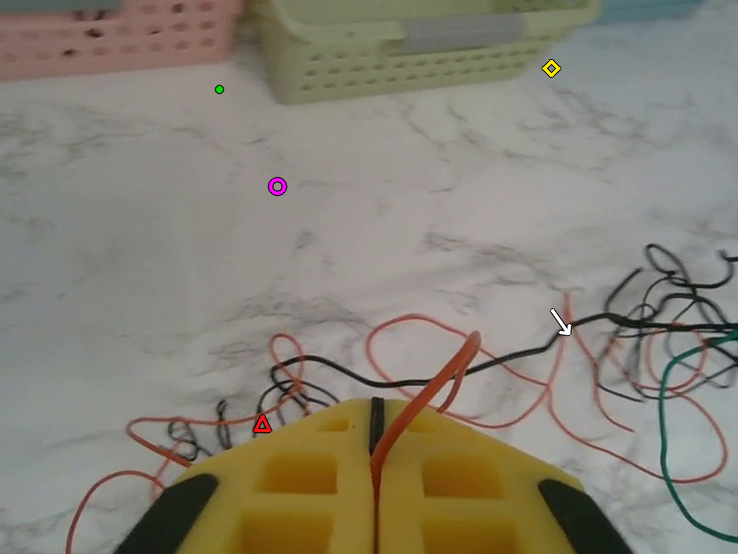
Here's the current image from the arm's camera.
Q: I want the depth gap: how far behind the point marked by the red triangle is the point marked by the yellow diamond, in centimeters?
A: By about 12.3 centimetres.
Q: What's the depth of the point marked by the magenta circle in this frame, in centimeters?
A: The point marked by the magenta circle sits about 30.4 centimetres away.
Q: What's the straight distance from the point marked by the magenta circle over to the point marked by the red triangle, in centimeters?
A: Around 14.3 centimetres, point to point.
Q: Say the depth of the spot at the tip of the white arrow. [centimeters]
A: About 33.4 centimetres from the camera.
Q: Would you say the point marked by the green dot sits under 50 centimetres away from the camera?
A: Yes.
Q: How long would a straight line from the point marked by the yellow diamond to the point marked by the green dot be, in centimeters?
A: My estimate is 26.3 centimetres.
